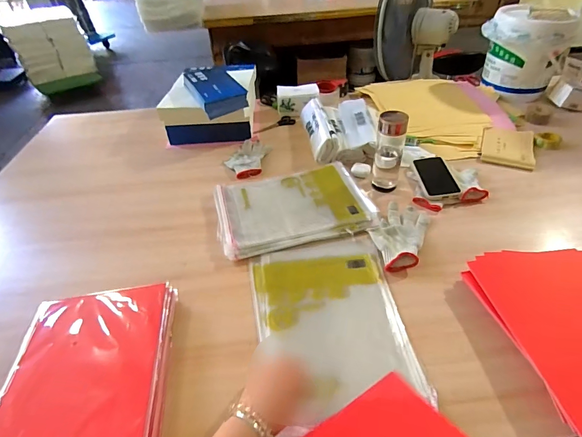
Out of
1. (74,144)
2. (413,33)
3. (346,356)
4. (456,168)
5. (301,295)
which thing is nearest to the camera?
(346,356)

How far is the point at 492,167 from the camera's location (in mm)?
916

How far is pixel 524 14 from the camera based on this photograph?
1.156 meters

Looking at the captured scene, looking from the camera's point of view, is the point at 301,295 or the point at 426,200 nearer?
the point at 301,295

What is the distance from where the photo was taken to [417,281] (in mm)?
655

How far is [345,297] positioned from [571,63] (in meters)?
1.220

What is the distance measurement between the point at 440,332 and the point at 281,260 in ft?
1.013

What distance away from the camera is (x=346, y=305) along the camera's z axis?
0.615 m

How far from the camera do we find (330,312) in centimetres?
60.8

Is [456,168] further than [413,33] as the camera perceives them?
No

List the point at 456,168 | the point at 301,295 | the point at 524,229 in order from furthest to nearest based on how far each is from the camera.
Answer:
the point at 456,168 → the point at 524,229 → the point at 301,295

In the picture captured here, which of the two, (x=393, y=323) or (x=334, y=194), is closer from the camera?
(x=393, y=323)

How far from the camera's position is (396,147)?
0.831m

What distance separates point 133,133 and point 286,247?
76.0 centimetres

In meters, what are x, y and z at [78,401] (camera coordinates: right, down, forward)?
(-0.292, 0.252, 0.481)

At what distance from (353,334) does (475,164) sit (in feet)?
2.012

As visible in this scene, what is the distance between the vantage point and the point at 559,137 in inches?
38.68

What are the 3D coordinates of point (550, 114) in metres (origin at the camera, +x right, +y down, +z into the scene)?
(0.812, -0.324, 1.091)

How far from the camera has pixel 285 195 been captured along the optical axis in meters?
0.855

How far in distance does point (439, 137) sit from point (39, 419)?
1.092 metres

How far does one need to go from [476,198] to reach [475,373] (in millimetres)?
436

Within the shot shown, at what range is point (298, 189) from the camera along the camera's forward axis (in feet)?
2.839

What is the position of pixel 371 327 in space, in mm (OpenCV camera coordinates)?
(135, 181, 581)
